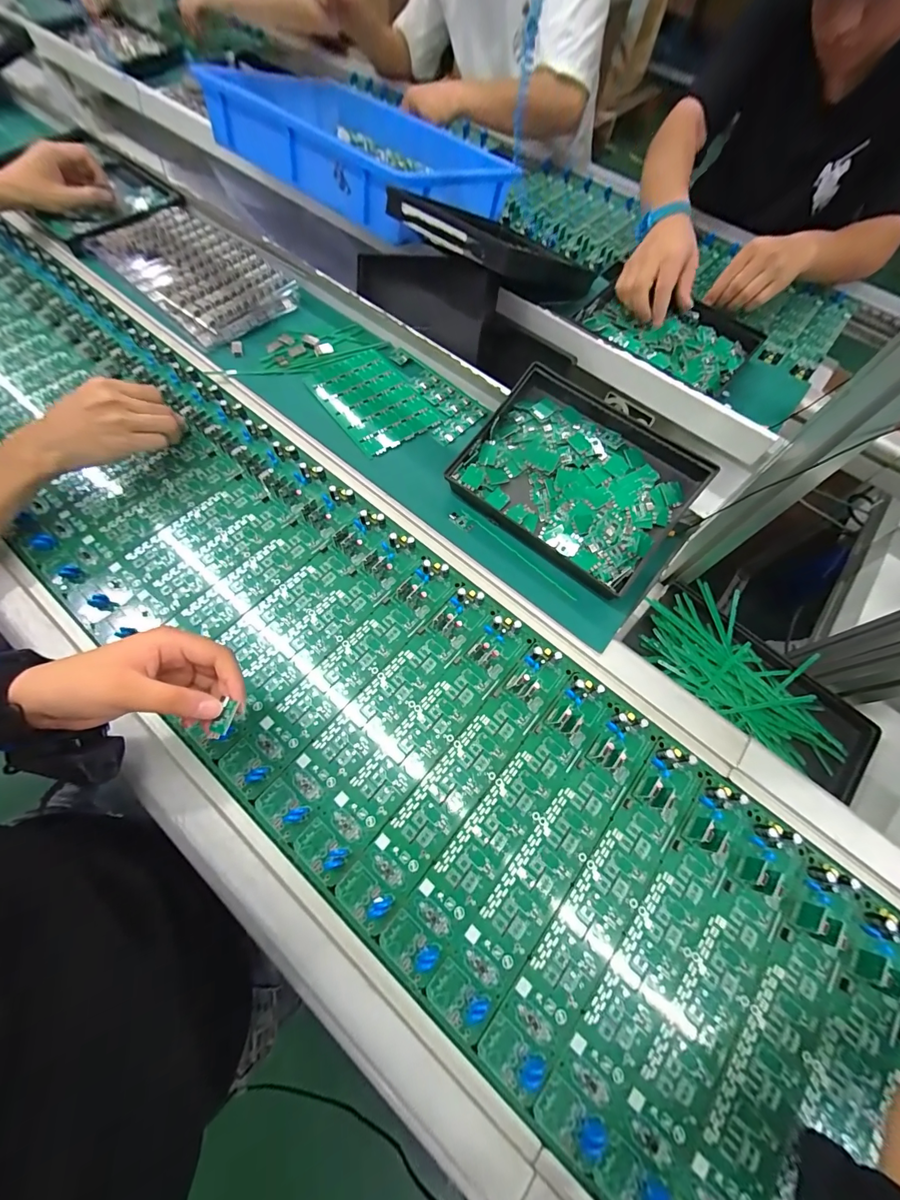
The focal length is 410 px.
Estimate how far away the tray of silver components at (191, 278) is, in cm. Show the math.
Endpoints: (85, 244), (295, 308)
True size ≈ 32.4 cm
Size in pixels = √((295 - 85)² + (308 - 244)²) = 220 px
Distance from the camera = focal length × true size / size in pixels = 410 × 32.4 / 220 = 60.4 cm
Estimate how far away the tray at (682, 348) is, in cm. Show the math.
Endpoints: (594, 295), (740, 368)
True size ≈ 23.9 cm
Size in pixels = √((740 - 594)² + (368 - 295)²) = 163 px
Distance from the camera = focal length × true size / size in pixels = 410 × 23.9 / 163 = 60.1 cm
